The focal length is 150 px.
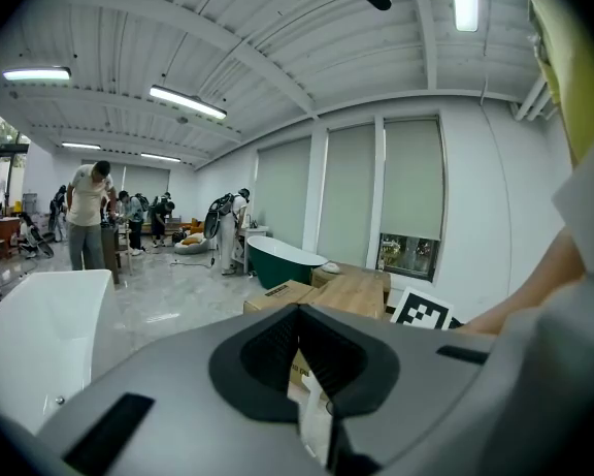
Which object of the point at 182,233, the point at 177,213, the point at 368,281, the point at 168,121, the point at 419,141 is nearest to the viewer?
the point at 368,281

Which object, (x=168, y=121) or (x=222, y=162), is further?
(x=222, y=162)

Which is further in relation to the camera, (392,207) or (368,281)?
(392,207)

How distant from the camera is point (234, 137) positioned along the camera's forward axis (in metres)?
2.950

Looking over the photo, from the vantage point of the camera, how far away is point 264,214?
3.209m

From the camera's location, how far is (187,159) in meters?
4.081

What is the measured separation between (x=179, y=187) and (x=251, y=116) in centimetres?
375.5

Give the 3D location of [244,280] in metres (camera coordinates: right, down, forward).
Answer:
(-0.813, 0.671, 2.342)

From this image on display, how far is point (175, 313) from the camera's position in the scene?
4.120ft

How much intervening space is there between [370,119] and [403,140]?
0.580 metres

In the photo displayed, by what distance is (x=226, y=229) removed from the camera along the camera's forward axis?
7.682ft

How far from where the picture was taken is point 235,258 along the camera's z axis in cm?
281.8

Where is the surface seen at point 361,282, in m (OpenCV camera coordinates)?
(0.441, 0.307, 1.012)

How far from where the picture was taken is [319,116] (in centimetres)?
215.4

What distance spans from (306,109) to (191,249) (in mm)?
3605

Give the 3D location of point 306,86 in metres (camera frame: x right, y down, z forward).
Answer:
(0.149, -2.112, 1.622)

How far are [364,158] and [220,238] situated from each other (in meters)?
2.537

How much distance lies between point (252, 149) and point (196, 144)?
182.4 centimetres

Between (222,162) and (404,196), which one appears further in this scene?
(222,162)

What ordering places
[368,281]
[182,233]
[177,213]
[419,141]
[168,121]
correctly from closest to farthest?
[368,281], [419,141], [168,121], [182,233], [177,213]

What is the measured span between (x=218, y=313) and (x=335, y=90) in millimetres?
3195

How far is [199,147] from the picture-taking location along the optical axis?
363.0 centimetres

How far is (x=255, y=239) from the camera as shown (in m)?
2.450
